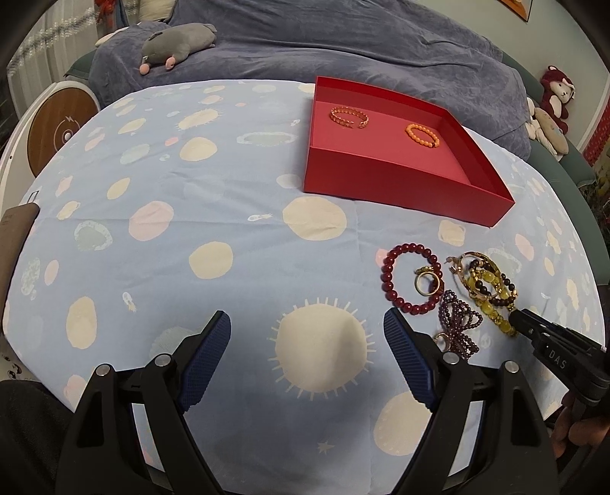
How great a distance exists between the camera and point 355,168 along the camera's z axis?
0.184 m

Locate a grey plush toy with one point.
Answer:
[175, 42]

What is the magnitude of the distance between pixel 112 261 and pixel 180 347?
0.141 metres

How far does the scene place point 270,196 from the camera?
0.680 ft

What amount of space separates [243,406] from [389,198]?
0.208 m

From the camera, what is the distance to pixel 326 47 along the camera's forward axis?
0.841 meters

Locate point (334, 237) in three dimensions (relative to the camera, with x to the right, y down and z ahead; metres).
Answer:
(0.024, -0.008, 0.190)

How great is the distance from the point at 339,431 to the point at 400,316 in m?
0.085

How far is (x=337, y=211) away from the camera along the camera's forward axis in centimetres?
20.5

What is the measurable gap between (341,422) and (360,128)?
340 millimetres

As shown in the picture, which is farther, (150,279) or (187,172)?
(187,172)

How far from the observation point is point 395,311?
10.8 cm

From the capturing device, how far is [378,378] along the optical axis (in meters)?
0.133

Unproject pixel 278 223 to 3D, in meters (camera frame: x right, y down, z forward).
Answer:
(-0.022, -0.019, 0.191)

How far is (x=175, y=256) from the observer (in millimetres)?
164

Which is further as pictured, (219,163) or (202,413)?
(219,163)

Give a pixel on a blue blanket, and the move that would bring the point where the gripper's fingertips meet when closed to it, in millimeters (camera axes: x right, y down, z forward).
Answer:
(343, 50), offset (188, -1010, 712)

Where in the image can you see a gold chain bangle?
(349, 116)

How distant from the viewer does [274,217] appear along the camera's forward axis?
0.636 feet

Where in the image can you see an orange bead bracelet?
(421, 135)

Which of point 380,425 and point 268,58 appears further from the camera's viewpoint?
point 268,58

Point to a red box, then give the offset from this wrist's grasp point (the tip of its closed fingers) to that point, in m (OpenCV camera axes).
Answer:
(381, 179), offset (0.067, -0.094, 0.061)
